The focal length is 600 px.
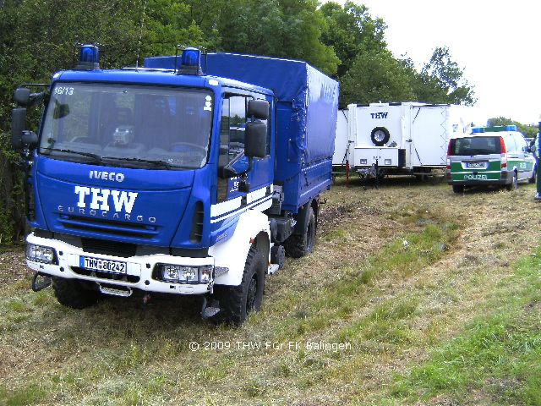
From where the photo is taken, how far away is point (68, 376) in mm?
5137

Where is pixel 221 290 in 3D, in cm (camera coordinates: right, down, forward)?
(-50, 89, 612)

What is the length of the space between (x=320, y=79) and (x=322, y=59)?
2169 cm

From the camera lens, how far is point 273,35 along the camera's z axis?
27812 mm

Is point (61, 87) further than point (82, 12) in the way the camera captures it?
No

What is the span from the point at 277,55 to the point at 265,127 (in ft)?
76.4

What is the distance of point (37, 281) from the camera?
679cm

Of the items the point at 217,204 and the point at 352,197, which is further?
the point at 352,197

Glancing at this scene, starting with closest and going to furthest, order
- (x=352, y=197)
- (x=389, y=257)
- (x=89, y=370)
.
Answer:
(x=89, y=370) → (x=389, y=257) → (x=352, y=197)

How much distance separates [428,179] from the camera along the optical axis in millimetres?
23219

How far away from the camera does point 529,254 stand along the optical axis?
8242mm

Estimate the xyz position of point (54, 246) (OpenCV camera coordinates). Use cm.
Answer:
(-203, 41, 564)

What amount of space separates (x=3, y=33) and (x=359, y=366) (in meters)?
8.77

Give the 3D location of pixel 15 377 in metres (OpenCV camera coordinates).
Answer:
(-2.19, 1.50, 5.15)

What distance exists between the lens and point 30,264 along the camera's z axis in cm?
582

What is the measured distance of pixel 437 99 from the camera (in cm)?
4612

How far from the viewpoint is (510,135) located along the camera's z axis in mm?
17688

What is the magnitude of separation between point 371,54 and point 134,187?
32.9 meters

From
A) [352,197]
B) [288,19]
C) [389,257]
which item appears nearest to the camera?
[389,257]

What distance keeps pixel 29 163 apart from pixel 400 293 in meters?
4.48

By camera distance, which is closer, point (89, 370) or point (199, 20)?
point (89, 370)

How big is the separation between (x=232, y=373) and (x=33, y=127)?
6901mm

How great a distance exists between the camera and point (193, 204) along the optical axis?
5.34 m
